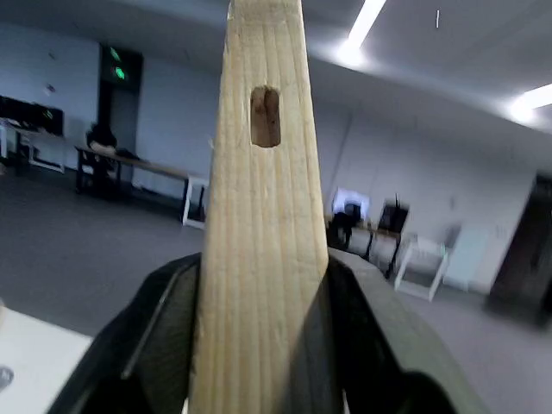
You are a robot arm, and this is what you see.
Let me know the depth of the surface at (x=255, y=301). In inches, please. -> Looks like 2.9 in.
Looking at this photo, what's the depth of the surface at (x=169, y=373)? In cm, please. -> 6.2 cm from the camera.
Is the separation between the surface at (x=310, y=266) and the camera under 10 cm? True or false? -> true
